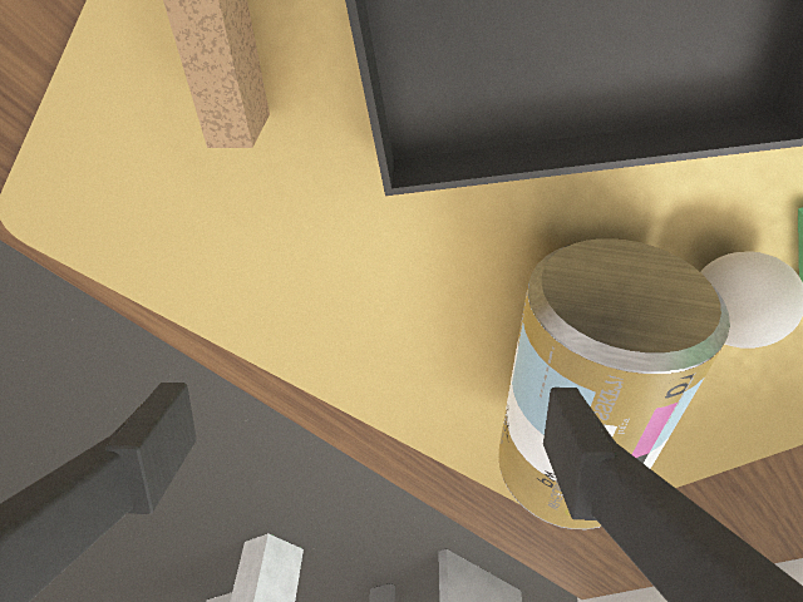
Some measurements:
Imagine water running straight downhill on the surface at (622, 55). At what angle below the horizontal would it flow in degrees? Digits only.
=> 0
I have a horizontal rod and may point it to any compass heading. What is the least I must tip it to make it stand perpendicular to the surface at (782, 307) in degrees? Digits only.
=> 55
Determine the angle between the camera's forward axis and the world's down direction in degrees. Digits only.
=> 44
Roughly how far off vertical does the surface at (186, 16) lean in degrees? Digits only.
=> 90
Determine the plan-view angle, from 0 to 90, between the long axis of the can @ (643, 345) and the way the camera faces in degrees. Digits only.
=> 4
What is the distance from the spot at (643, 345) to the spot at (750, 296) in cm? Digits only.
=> 6
